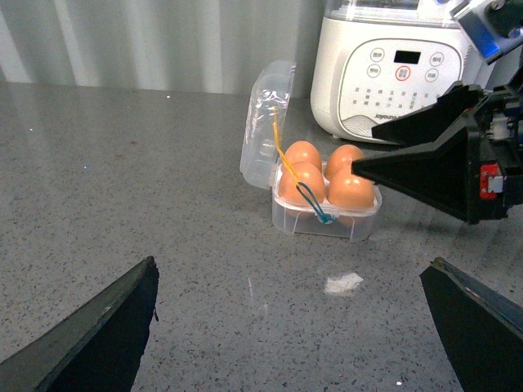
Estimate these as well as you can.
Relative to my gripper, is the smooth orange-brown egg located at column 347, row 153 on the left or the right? Right, judging by the image.
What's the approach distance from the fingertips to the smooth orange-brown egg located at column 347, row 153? About 23.1 centimetres.
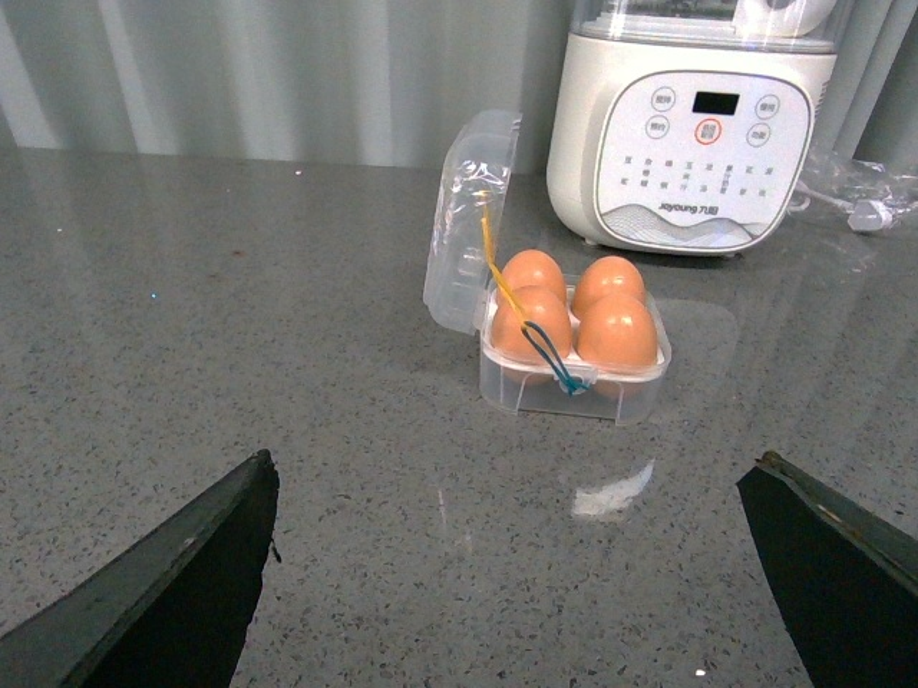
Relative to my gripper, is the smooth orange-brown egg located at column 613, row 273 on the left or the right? Right, judging by the image.
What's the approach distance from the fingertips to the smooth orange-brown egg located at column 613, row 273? About 23.1 centimetres.
